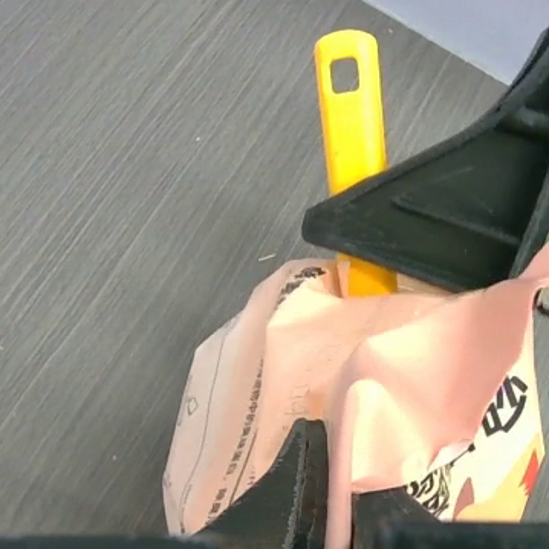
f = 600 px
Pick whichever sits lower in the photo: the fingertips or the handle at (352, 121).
the fingertips
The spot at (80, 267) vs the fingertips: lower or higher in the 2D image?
higher
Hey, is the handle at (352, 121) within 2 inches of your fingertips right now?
no
